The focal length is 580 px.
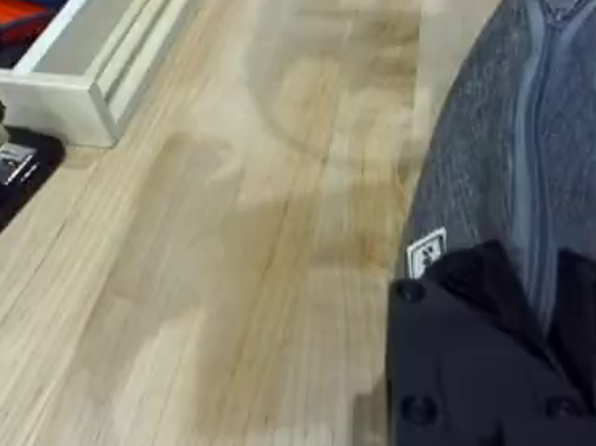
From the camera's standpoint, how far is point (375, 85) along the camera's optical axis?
0.362 m

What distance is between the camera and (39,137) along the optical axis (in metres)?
0.331

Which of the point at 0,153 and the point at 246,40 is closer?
the point at 0,153

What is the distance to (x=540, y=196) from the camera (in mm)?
196

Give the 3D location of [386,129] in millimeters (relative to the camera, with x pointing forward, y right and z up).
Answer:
(338, 52, 55)

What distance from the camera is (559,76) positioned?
208 millimetres

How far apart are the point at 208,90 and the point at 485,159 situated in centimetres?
20.9

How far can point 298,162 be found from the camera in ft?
1.069

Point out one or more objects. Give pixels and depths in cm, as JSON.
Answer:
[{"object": "pencil pouch", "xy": [529, 143], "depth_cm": 20.2}, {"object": "white tray", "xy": [108, 37], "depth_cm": 38.0}, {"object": "tabletop", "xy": [236, 239], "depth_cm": 29.6}]

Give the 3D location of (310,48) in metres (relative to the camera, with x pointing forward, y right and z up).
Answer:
(0.388, 0.009, 0.115)

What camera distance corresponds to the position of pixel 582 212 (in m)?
0.209

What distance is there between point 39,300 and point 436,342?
0.710 ft

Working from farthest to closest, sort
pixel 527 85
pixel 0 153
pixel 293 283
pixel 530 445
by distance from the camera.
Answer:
pixel 0 153, pixel 293 283, pixel 527 85, pixel 530 445

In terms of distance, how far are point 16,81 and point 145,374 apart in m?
0.166

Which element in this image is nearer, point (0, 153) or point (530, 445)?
point (530, 445)

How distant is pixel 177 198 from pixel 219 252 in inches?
1.69

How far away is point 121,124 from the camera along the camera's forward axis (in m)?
0.345

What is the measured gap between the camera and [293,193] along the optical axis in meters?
0.312
